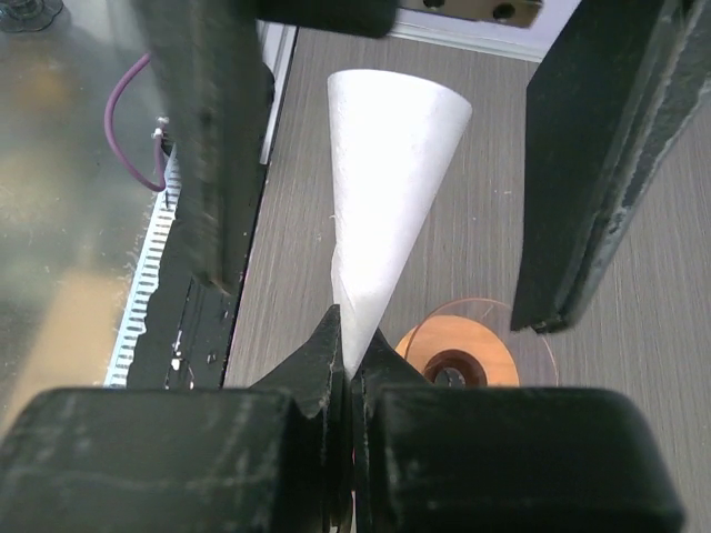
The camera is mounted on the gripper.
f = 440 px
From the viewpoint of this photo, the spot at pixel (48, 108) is 583 mm away.
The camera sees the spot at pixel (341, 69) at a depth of 650 mm.
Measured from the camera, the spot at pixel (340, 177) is 85 mm away.
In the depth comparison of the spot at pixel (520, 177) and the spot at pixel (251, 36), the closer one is the spot at pixel (251, 36).
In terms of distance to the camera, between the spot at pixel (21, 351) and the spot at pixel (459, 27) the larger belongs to the spot at pixel (459, 27).
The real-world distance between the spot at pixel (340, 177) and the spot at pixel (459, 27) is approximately 736 mm.
